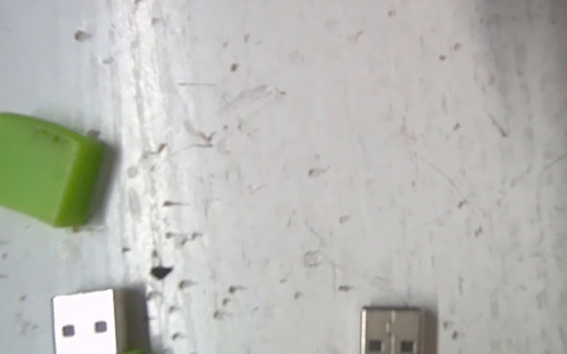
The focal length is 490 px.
Q1. How far away does the spot at pixel <21, 104> sit from the point where this was shot, in millimetres?
A1. 116

Q2. what is distance of the spot at pixel <327, 169> to the camera
I need it in millimetres.
A2. 103

Q3. Checking: how far is the spot at pixel <180, 123> from my camera right now, in millimetres?
A3. 109

Q4. Please tell me the depth of the spot at pixel <344, 270> as seen from the camera. I need it in millimetres.
A4. 101

